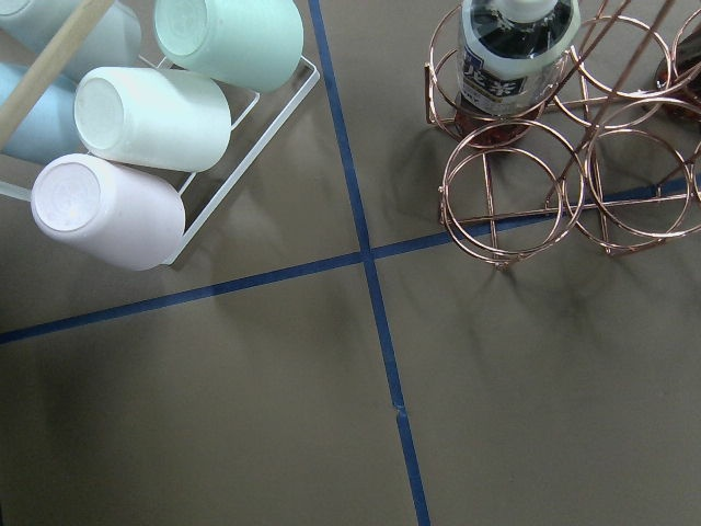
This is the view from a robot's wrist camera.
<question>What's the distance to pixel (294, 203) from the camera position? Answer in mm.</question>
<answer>460</answer>
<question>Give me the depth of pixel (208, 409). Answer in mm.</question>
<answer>456</answer>
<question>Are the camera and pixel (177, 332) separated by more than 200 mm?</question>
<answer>Yes</answer>
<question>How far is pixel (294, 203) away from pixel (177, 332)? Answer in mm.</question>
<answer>159</answer>
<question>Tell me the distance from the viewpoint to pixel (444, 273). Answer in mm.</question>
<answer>432</answer>
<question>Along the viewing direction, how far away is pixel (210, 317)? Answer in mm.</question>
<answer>463</answer>
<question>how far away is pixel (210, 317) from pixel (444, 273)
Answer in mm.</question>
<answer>212</answer>
